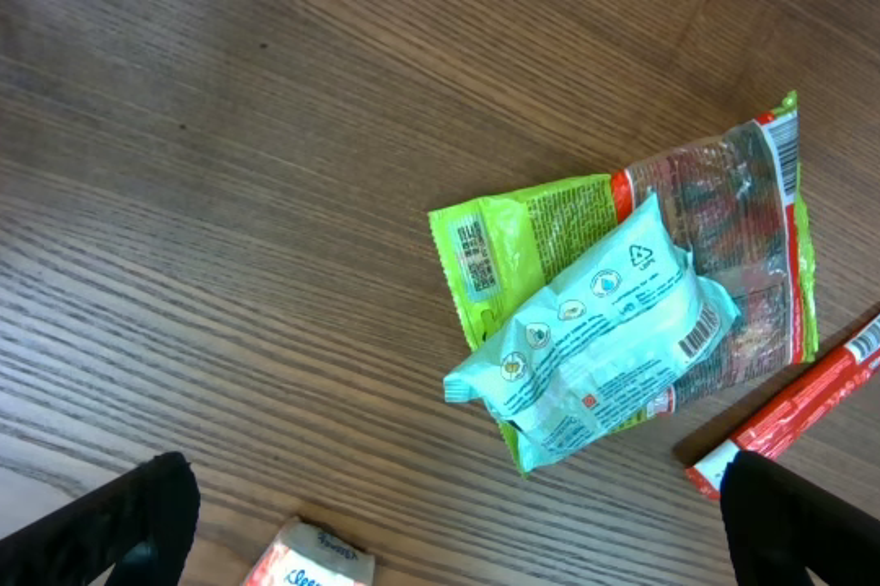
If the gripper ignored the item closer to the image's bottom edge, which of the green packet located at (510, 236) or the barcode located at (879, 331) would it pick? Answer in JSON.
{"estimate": "the green packet"}
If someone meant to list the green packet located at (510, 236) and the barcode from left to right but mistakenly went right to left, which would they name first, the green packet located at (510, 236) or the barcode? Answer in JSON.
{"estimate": "the barcode"}
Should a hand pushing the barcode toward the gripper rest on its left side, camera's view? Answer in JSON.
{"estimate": "no"}
